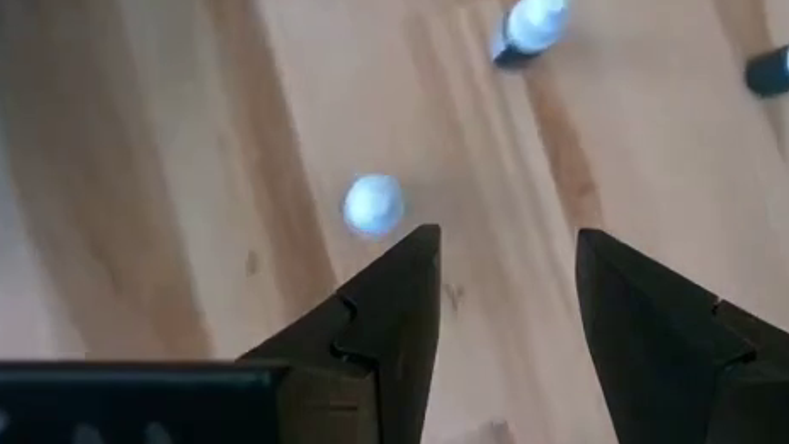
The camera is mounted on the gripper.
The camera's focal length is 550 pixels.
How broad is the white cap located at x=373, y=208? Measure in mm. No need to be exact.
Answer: 18 millimeters
